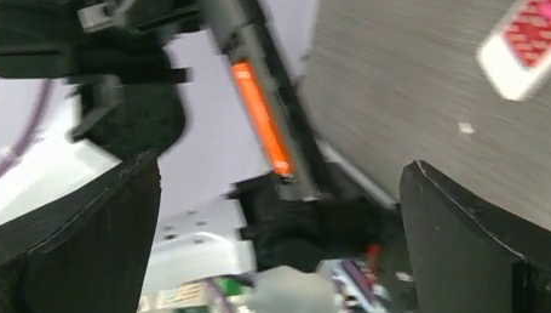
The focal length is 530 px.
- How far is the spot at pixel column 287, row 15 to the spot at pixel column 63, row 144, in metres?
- 0.469 m
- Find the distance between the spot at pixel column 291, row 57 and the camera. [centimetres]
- 77.7 cm
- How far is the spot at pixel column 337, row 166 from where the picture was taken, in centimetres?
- 62.4 cm
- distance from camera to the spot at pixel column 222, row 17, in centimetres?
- 17.4 cm
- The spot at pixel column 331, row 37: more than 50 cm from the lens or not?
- yes
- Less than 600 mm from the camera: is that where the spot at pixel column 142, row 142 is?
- yes
